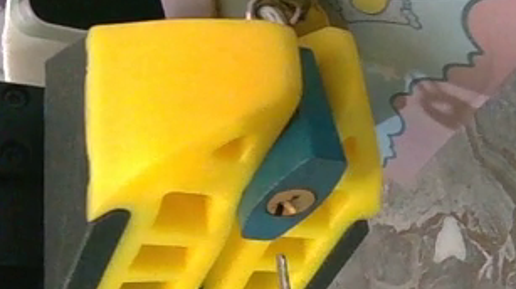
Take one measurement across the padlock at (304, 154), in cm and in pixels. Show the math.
Real span ≈ 1.1 cm
Edge pixels: (274, 142), (344, 170)
Span in the image = √((344 - 274)² + (170 - 142)²) = 75 px
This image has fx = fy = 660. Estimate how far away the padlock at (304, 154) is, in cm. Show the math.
Distance from the camera = focal length × real span / span in the image = 660 × 1.1 / 75 = 9.7 cm
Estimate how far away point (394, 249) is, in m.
0.290
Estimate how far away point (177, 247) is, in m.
0.111
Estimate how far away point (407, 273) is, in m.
0.274
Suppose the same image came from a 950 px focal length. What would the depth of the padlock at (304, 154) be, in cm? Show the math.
Distance from the camera = focal length × real span / span in the image = 950 × 1.1 / 75 = 13.9 cm
